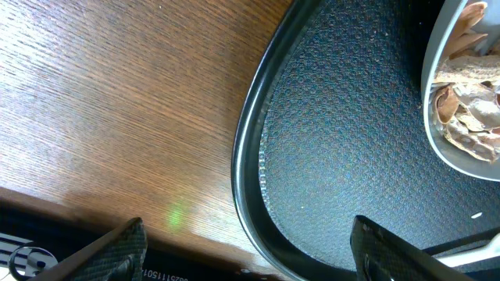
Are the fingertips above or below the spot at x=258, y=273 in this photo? Above.
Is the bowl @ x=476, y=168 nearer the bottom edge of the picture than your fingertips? No.
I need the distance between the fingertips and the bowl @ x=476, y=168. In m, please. About 0.150 meters.
